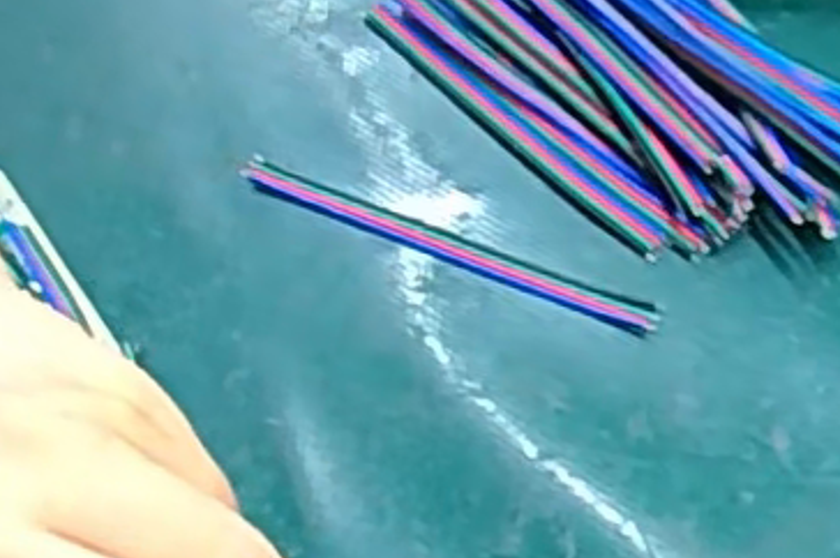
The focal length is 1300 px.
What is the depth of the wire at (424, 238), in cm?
28.2
